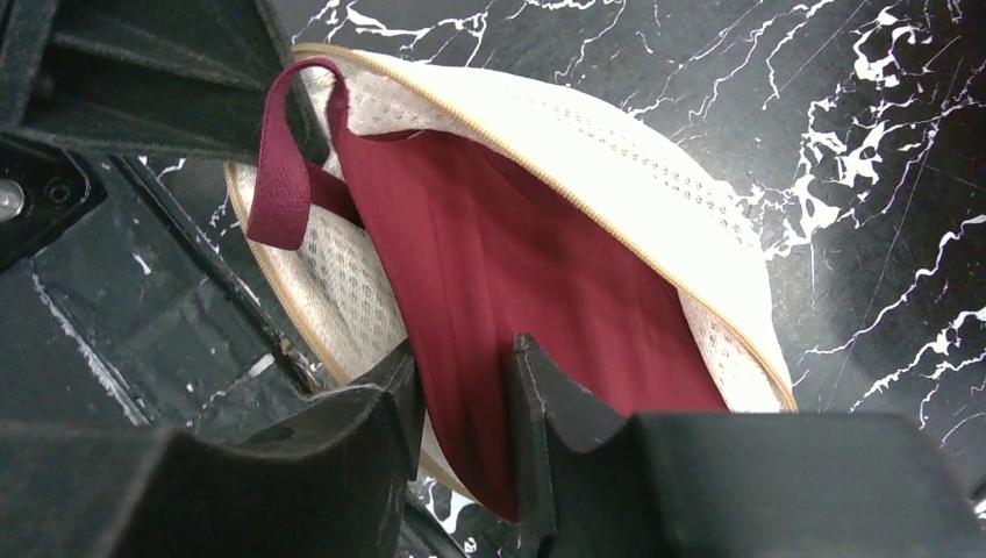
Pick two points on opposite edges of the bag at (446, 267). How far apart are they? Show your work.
Actual size ≈ 13.5 cm
Edges: (296, 326), (700, 168)
Size in pixels = √((700 - 296)² + (326 - 168)²) = 434 px
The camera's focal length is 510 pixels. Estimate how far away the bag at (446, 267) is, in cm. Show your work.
Distance = focal length × actual size / size in pixels = 510 × 13.5 / 434 = 15.9 cm
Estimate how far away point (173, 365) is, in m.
0.24
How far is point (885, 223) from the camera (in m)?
0.25
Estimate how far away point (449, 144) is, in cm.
16.0
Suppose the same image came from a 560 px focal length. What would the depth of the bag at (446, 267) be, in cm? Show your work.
Distance = focal length × actual size / size in pixels = 560 × 13.5 / 434 = 17.4 cm
